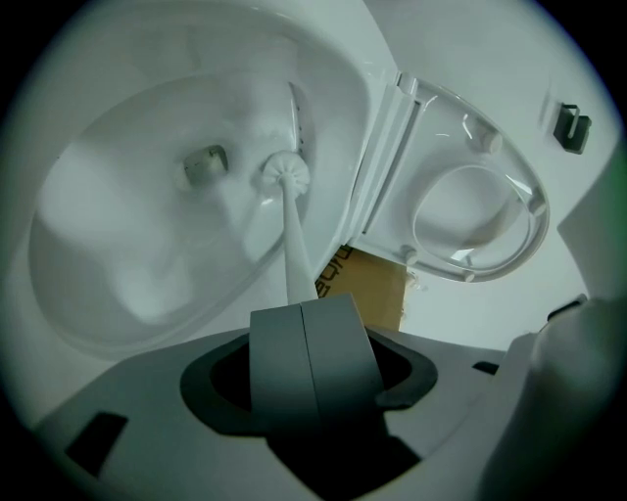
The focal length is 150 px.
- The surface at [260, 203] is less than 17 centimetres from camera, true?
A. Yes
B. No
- B. No
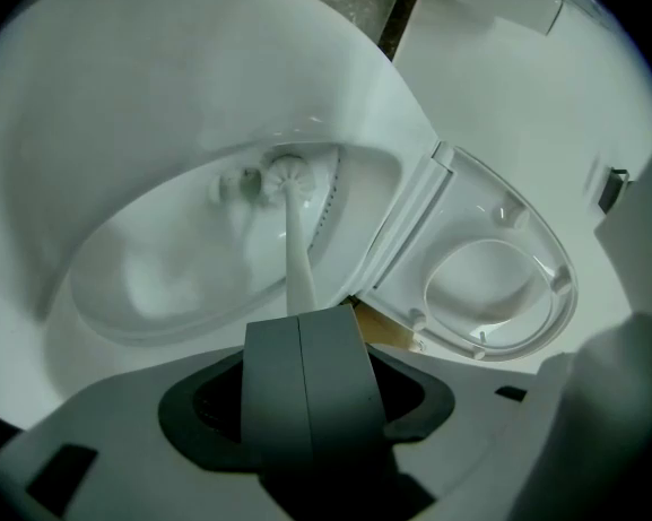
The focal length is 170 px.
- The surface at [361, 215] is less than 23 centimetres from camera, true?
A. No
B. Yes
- A. No
